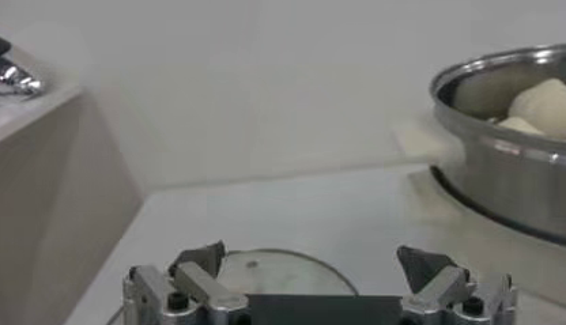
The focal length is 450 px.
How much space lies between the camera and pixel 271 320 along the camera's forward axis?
0.160 meters

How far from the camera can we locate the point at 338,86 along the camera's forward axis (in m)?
0.708

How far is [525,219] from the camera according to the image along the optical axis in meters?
0.301

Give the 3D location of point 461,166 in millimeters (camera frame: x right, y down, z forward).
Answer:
(136, 3, 337)

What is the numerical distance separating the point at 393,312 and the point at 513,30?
0.630 m

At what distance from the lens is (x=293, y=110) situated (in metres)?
0.728

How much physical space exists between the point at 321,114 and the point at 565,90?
36.9cm

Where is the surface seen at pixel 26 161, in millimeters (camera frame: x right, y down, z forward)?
(-447, -3, 790)

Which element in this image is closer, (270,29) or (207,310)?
(207,310)

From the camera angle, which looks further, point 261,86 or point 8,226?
point 8,226

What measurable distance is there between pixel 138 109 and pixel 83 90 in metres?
0.092

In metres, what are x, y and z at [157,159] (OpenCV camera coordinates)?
(-0.216, -0.005, 0.776)

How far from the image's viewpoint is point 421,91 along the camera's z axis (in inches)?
27.69

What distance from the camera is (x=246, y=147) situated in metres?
0.758

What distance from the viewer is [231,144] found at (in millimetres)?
758

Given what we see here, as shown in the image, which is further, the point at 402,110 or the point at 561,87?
the point at 402,110

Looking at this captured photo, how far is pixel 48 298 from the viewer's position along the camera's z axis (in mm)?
909

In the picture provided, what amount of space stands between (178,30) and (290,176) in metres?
0.297

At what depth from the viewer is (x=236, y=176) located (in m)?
0.778

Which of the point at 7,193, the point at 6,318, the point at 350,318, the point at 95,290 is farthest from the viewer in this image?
the point at 6,318

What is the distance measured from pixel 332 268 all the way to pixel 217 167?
32.2 cm

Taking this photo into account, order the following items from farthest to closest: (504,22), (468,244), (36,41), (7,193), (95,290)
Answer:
(7,193), (36,41), (504,22), (95,290), (468,244)

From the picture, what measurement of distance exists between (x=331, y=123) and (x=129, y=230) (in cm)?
35.1
